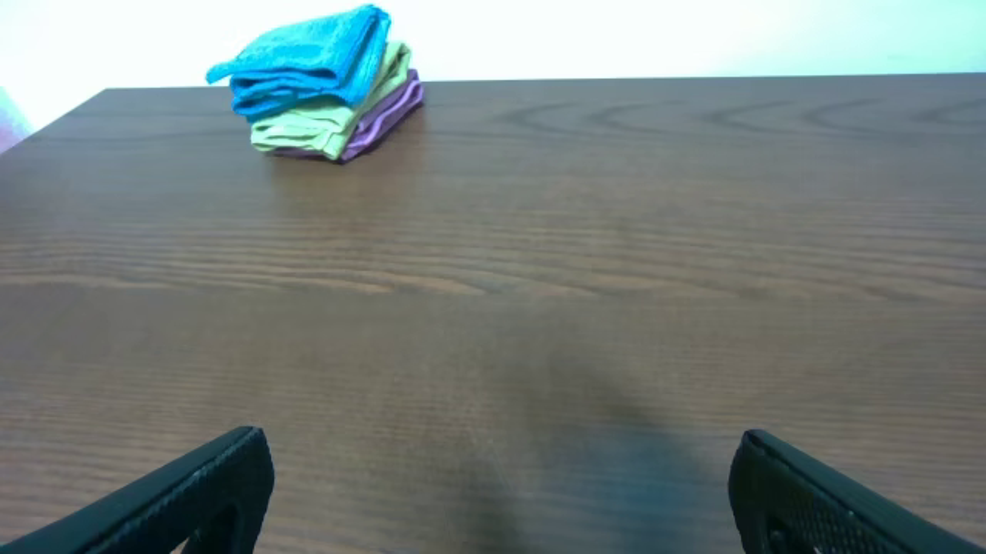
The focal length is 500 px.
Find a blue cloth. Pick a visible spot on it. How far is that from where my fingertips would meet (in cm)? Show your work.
Where the fingertips would meet: pixel (491, 455), depth ≈ 9.5 cm
Blue cloth: pixel (313, 59), depth ≈ 41.0 cm
Ahead = object depth - fingertip depth = 41.0 - 9.5 = 31.5 cm
Right of the fingertips ≈ -15.0 cm
Down from the fingertips ≈ -21.4 cm
Distance = √(ahead² + right² + down²) = √(31.5² + (-15.0)² + (-21.4)²) = 40.9 cm
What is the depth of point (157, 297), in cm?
33.9
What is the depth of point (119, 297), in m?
0.341
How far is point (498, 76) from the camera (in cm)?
60.5
